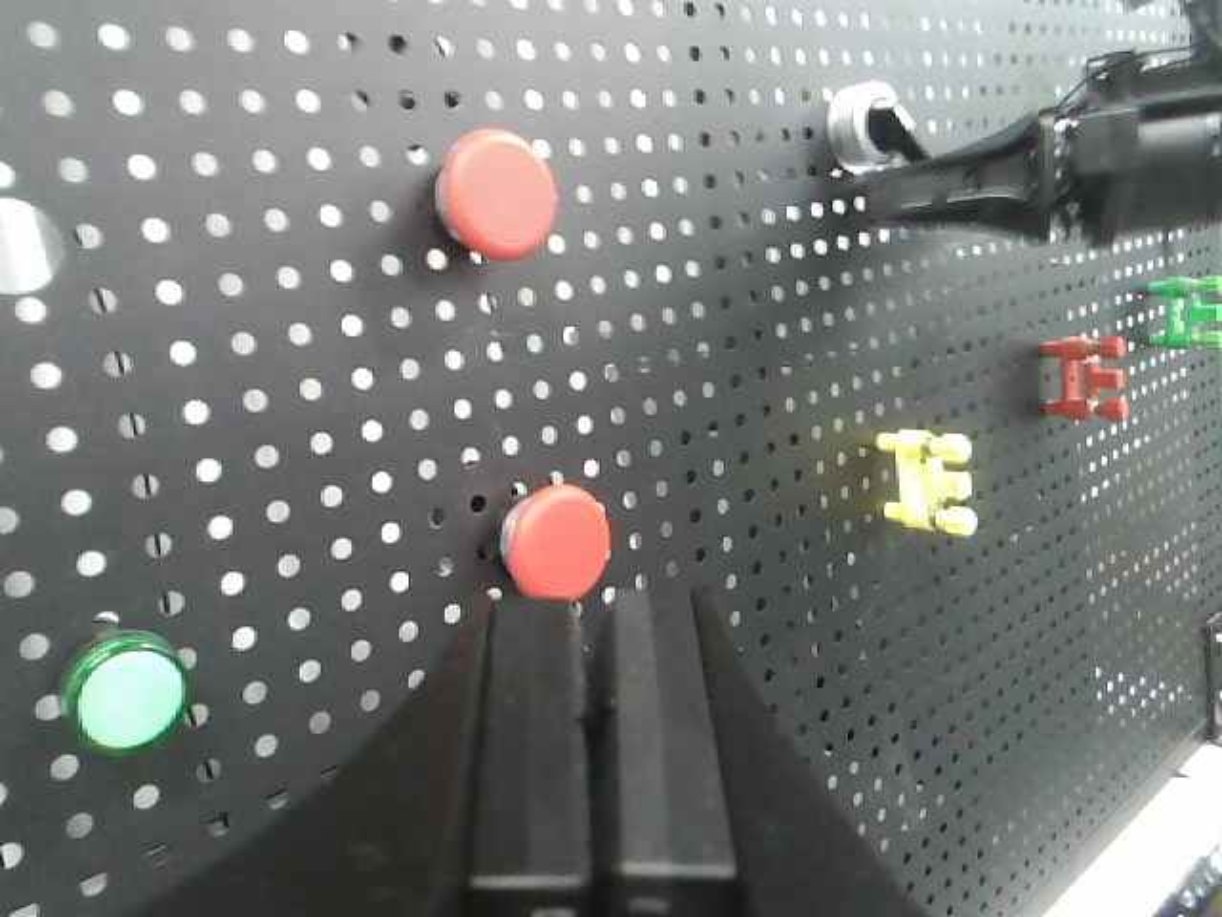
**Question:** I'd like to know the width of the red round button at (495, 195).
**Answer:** 3.8 cm.

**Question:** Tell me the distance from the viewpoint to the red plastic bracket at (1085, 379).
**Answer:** 52.5 cm.

